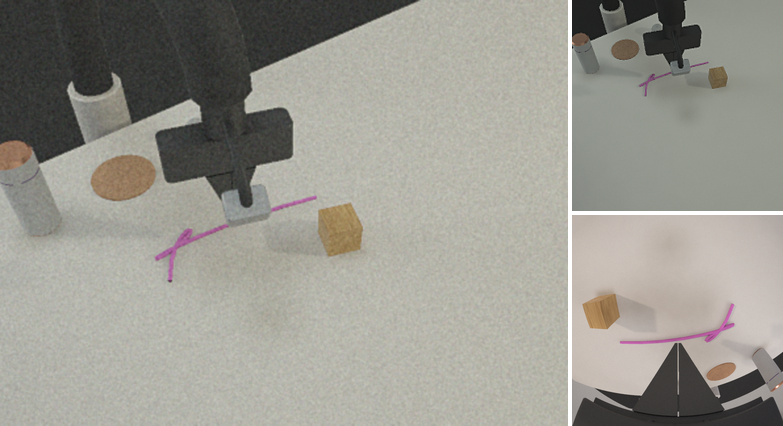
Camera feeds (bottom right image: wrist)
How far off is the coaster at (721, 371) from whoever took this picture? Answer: 9.7 in
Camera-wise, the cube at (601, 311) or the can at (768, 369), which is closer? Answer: The cube
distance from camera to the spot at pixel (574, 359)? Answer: 10.6 in
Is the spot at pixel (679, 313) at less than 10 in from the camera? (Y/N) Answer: Y
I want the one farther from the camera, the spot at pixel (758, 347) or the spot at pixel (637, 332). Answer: The spot at pixel (758, 347)
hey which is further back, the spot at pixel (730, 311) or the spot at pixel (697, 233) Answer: The spot at pixel (730, 311)
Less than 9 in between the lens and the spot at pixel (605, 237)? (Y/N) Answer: Y
